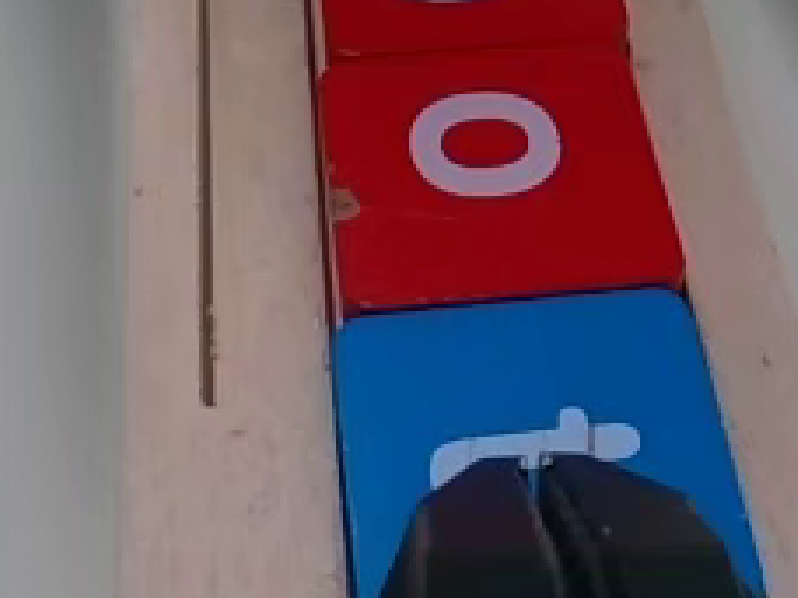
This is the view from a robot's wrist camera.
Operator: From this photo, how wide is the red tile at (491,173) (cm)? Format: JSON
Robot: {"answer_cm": 3.0}
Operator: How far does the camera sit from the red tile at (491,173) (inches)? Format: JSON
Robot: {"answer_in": 5.2}
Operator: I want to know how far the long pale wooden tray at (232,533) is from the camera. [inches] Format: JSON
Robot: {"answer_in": 4.8}
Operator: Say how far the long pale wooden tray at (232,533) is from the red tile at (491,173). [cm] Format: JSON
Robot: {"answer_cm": 4.2}
